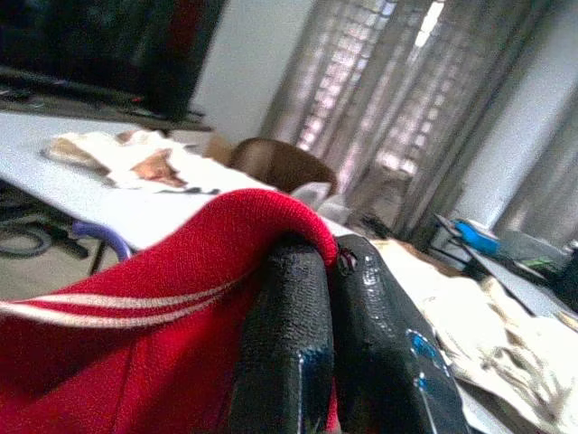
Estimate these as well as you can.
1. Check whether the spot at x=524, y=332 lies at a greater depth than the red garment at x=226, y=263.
yes
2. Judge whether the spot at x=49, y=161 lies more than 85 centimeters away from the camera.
no
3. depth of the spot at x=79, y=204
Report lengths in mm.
572
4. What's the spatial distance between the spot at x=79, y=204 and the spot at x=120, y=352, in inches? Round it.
22
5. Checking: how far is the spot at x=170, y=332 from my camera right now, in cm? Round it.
9
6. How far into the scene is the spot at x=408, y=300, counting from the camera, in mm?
70
